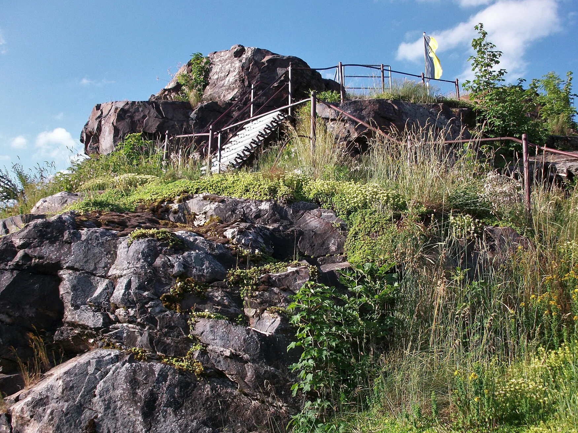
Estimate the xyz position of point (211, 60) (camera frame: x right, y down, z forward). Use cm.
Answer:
(-300, -602, 1868)

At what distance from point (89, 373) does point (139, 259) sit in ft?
4.22

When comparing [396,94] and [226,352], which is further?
[396,94]

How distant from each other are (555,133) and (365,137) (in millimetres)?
9756

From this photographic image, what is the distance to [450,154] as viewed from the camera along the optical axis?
347 inches

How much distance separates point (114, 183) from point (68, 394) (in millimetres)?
5055

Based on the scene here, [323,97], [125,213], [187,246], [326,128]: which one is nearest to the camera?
[187,246]

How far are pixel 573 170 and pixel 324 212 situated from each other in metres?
8.97

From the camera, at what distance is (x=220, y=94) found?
17350 millimetres

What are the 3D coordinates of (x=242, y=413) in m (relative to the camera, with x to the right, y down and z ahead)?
(-0.40, 1.72, 4.17)

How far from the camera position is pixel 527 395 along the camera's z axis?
3.81 m

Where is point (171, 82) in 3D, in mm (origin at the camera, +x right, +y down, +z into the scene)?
(-4653, -5299, 19150)

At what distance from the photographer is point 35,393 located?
13.5 feet

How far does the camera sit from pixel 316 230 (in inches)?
252

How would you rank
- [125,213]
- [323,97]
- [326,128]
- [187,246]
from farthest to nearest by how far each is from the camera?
[323,97] → [326,128] → [125,213] → [187,246]

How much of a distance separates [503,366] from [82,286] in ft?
13.8

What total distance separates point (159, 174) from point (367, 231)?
470cm

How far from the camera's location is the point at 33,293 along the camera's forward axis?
4.91 m

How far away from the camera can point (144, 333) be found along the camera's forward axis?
14.9ft

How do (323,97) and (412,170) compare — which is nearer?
(412,170)

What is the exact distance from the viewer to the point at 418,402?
160 inches

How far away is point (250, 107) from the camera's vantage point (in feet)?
53.9
